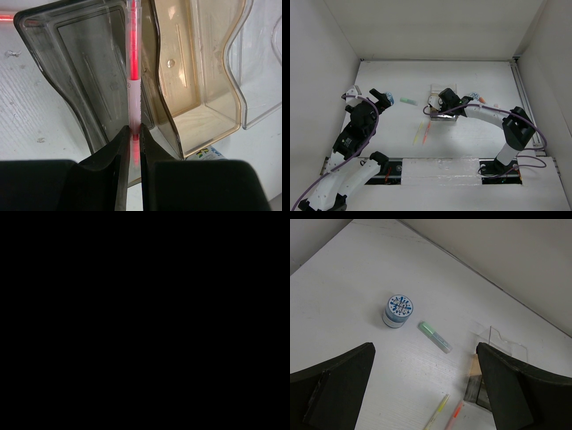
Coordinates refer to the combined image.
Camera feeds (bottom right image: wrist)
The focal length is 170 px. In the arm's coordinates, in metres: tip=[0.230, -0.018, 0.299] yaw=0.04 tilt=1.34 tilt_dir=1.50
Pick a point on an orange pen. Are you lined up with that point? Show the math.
Orange pen: pixel (455, 415)
Where the gripper would land, going straight down: (377, 382)
Gap right in the image ≈ 0.203 m
Gap up in the image ≈ -0.073 m
Image right, in the arm's axes = (cos(yaw), sin(yaw)) = (cos(0.04), sin(0.04)) = (0.999, 0.040)
Image up, in the arm's axes = (-sin(yaw), cos(yaw)) = (-0.040, 0.999)
Move = gap right × image right + gap up × image up = 0.203 × (0.999, 0.040) + (-0.073) × (-0.040, 0.999) = (0.206, -0.065) m
New position = tip + move = (0.230, -0.018) + (0.206, -0.065) = (0.436, -0.083) m
Distance to move = √(0.206² + (-0.065)²) = 0.216 m
Lined up (within 0.02 m)? 0.216 ≥ 0.02, so no
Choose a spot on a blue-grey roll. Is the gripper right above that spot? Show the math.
Blue-grey roll: pixel (398, 310)
Where the gripper would land, going straight down: (377, 382)
Gap right in the image ≈ 0.019 m
Gap up in the image ≈ 0.157 m
Image right, in the arm's axes = (cos(yaw), sin(yaw)) = (cos(0.04), sin(0.04)) = (0.999, 0.040)
Image up, in the arm's axes = (-sin(yaw), cos(yaw)) = (-0.040, 0.999)
Move = gap right × image right + gap up × image up = 0.019 × (0.999, 0.040) + 0.157 × (-0.040, 0.999) = (0.013, 0.158) m
New position = tip + move = (0.230, -0.018) + (0.013, 0.158) = (0.243, 0.140) m
Distance to move = √(0.013² + 0.158²) = 0.159 m
Lined up (within 0.02 m)? 0.159 ≥ 0.02, so no
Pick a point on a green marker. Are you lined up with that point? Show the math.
Green marker: pixel (435, 337)
Where the gripper would land, going straight down: (377, 382)
Gap right in the image ≈ 0.144 m
Gap up in the image ≈ 0.130 m
Image right, in the arm's axes = (cos(yaw), sin(yaw)) = (cos(0.04), sin(0.04)) = (0.999, 0.040)
Image up, in the arm's axes = (-sin(yaw), cos(yaw)) = (-0.040, 0.999)
Move = gap right × image right + gap up × image up = 0.144 × (0.999, 0.040) + 0.130 × (-0.040, 0.999) = (0.139, 0.136) m
New position = tip + move = (0.230, -0.018) + (0.139, 0.136) = (0.369, 0.118) m
Distance to move = √(0.139² + 0.136²) = 0.194 m
Lined up (within 0.02 m)? 0.194 ≥ 0.02, so no
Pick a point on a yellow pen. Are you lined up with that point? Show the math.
Yellow pen: pixel (437, 411)
Where the gripper would land, going straight down: (377, 382)
Gap right in the image ≈ 0.154 m
Gap up in the image ≈ -0.063 m
Image right, in the arm's axes = (cos(yaw), sin(yaw)) = (cos(0.04), sin(0.04)) = (0.999, 0.040)
Image up, in the arm's axes = (-sin(yaw), cos(yaw)) = (-0.040, 0.999)
Move = gap right × image right + gap up × image up = 0.154 × (0.999, 0.040) + (-0.063) × (-0.040, 0.999) = (0.156, -0.057) m
New position = tip + move = (0.230, -0.018) + (0.156, -0.057) = (0.386, -0.075) m
Distance to move = √(0.156² + (-0.057)²) = 0.166 m
Lined up (within 0.02 m)? 0.166 ≥ 0.02, so no
